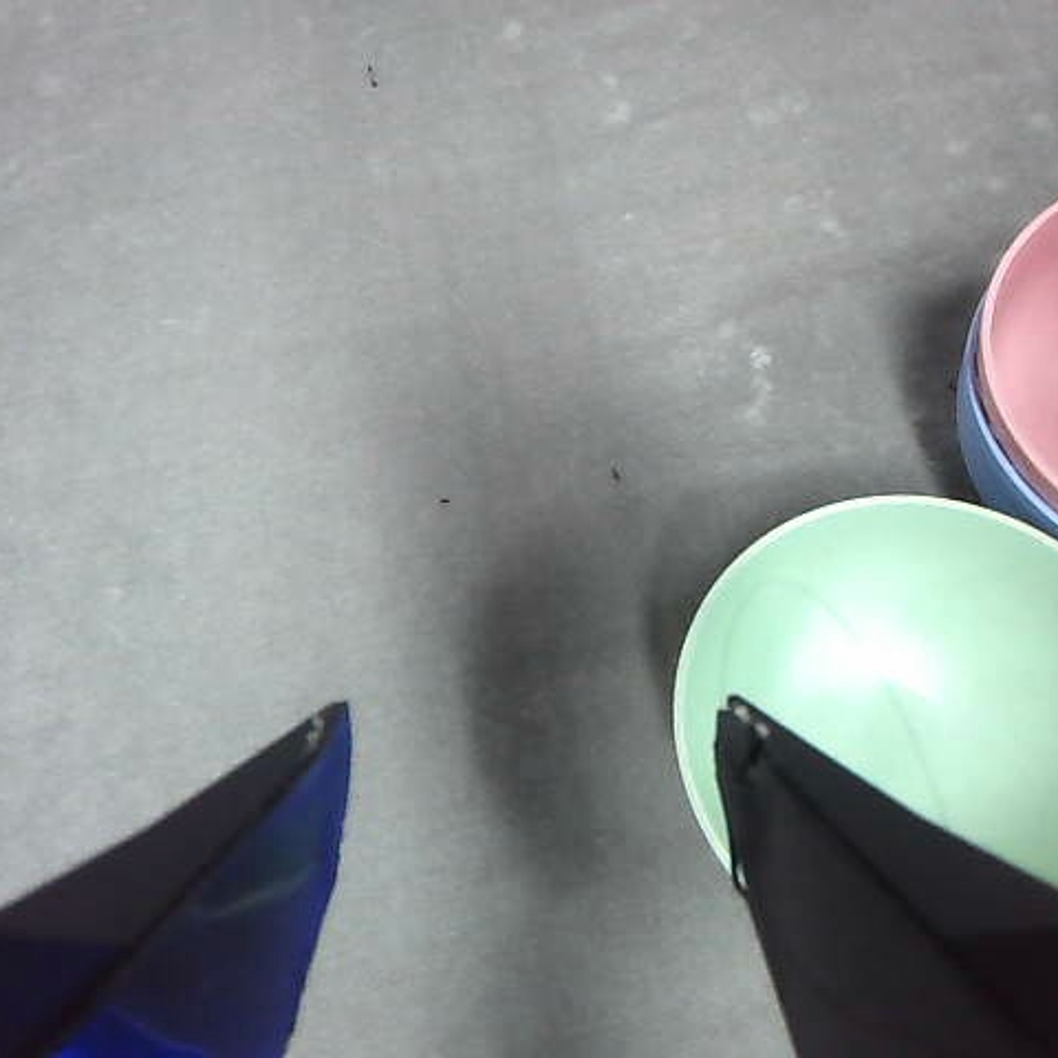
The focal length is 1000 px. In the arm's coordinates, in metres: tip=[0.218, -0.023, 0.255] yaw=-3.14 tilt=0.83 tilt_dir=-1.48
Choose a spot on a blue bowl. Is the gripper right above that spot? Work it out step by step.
Blue bowl: at (1001, 486)
Spot straight below the gripper: (609, 923)
Error right in the picture ≈ 0.143 m
Error up in the picture ≈ 0.136 m
Picture right, in the arm's axes = (cos(yaw), sin(yaw)) = (cos(-3.14), sin(-3.14)) = (-1.000, -0.002)
Picture up, in the arm's axes = (-sin(yaw), cos(yaw)) = (0.002, -1.000)
Move = error right × picture right + error up × picture up = 0.143 × (-1.000, -0.002) + 0.136 × (0.002, -1.000) = (-0.143, -0.136) m
Target = tip + move = (0.218, -0.023) + (-0.143, -0.136) = (0.075, -0.159) m
Distance to move = √((-0.143)² + (-0.136)²) = 0.197 m
Lined up (within 0.02 m)? 0.197 ≥ 0.02, so no
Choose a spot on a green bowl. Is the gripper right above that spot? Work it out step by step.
Green bowl: at (940, 644)
Spot straight below the gripper: (609, 923)
Error right in the picture ≈ 0.123 m
Error up in the picture ≈ 0.090 m
Picture right, in the arm's axes = (cos(yaw), sin(yaw)) = (cos(-3.14), sin(-3.14)) = (-1.000, -0.002)
Picture up, in the arm's axes = (-sin(yaw), cos(yaw)) = (0.002, -1.000)
Move = error right × picture right + error up × picture up = 0.123 × (-1.000, -0.002) + 0.090 × (0.002, -1.000) = (-0.123, -0.090) m
Target = tip + move = (0.218, -0.023) + (-0.123, -0.090) = (0.095, -0.113) m
Distance to move = √((-0.123)² + (-0.090)²) = 0.152 m
Lined up (within 0.02 m)? 0.152 ≥ 0.02, so no
